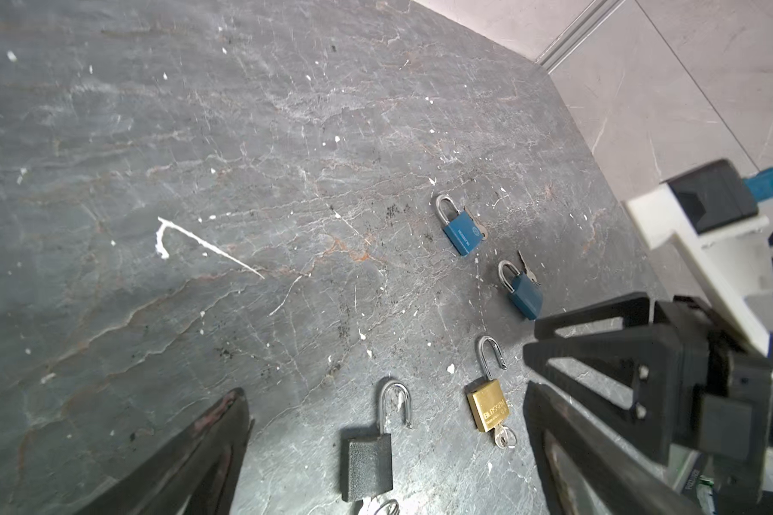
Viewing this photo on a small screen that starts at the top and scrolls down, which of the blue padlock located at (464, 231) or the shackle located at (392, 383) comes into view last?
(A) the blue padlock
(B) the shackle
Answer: (B) the shackle
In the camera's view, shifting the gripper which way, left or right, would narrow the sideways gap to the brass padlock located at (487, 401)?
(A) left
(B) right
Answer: (B) right
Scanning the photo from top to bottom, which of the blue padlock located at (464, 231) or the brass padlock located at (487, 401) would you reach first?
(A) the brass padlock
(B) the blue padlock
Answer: (B) the blue padlock
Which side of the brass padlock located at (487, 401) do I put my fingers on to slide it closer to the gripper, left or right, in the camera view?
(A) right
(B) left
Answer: (A) right
